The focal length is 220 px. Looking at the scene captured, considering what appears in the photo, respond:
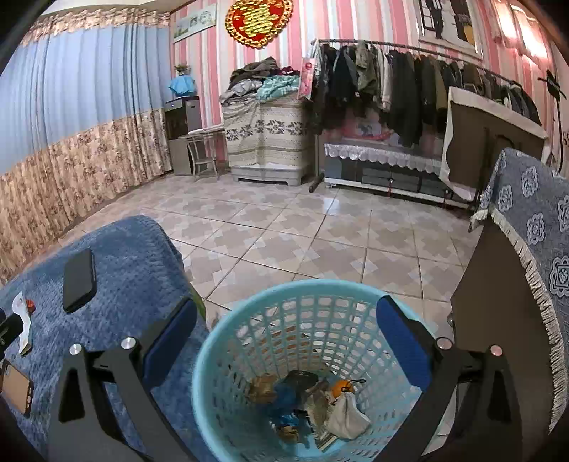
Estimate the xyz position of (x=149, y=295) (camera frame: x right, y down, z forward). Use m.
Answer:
(-0.189, 0.087, 0.254)

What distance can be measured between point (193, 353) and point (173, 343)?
0.609 ft

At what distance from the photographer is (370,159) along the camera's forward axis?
164.2 cm

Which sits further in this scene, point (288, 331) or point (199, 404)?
point (288, 331)

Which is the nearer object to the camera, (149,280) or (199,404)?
(199,404)

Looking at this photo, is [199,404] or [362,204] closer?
[199,404]

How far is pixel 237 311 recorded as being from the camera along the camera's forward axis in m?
0.23

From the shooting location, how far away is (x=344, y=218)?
4.699ft

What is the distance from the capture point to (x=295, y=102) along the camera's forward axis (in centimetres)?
154.6

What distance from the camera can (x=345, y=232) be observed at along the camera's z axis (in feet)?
4.20

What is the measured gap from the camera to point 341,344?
0.989 feet

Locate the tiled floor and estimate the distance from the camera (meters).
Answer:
(284, 231), 1.322 meters

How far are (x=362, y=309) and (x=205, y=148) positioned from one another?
2.67 m

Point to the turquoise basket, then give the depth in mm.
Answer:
[213, 355], 185 mm

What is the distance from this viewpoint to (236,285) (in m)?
0.95

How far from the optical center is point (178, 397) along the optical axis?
14.5 cm

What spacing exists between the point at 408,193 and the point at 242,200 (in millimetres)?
1394

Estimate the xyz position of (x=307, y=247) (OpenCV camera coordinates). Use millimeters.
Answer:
(114, 76, 1170)

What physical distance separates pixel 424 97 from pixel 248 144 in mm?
1542
